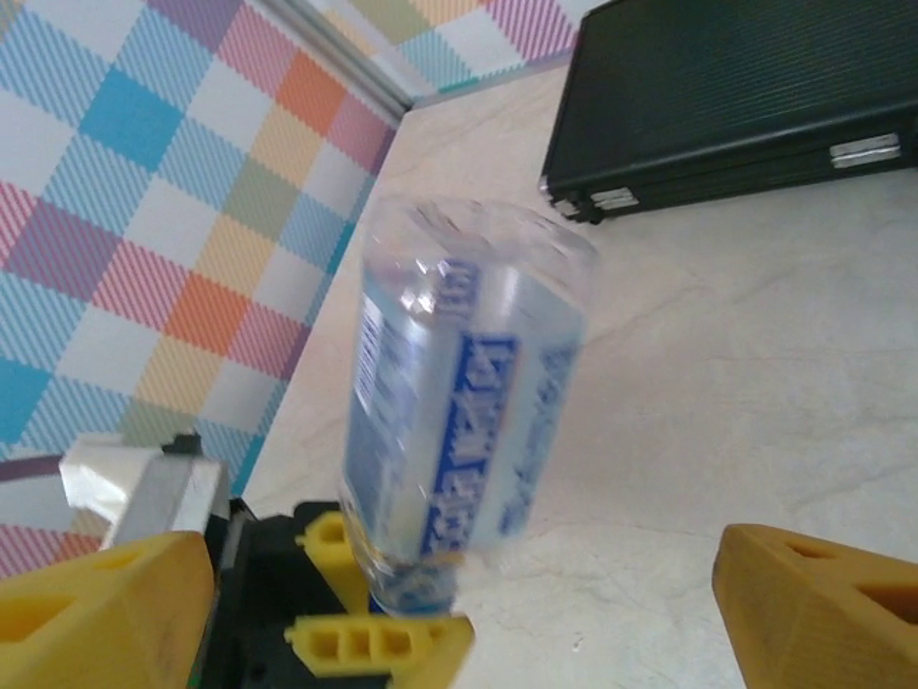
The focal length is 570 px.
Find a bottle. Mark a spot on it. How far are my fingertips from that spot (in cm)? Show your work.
Where the fingertips would meet: pixel (461, 559), depth ≈ 9.3 cm
Bottle: pixel (459, 416), depth ≈ 14.7 cm
Ahead = object depth - fingertip depth = 14.7 - 9.3 = 5.4 cm
Right of the fingertips ≈ 0.0 cm
Down from the fingertips ≈ -1.7 cm
Total distance = √(ahead² + right² + down²) = √(5.4² + 0.0² + (-1.7)²) = 5.7 cm
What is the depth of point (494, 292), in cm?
14.0
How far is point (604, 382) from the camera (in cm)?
44.4
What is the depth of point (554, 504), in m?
0.43
